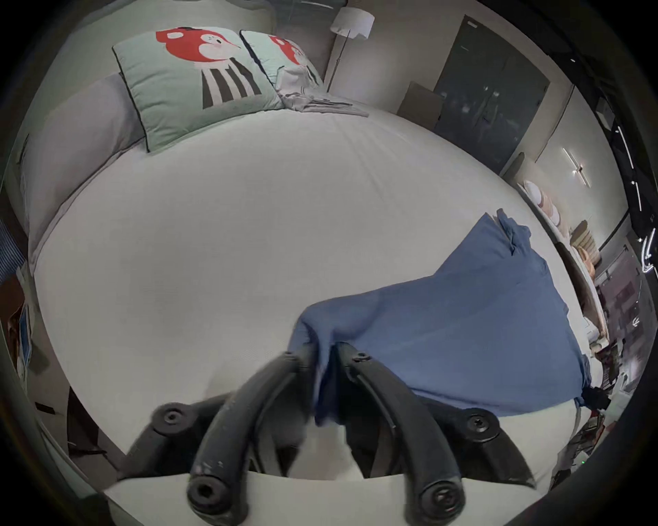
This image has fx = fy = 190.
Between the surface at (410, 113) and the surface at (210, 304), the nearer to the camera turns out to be the surface at (210, 304).
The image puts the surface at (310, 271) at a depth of 15.6cm.
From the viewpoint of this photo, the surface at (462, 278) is 19.2cm away.
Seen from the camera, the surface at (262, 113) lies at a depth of 39.3cm.
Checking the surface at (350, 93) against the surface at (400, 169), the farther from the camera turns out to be the surface at (350, 93).
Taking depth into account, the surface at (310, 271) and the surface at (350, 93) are 276.5cm apart.
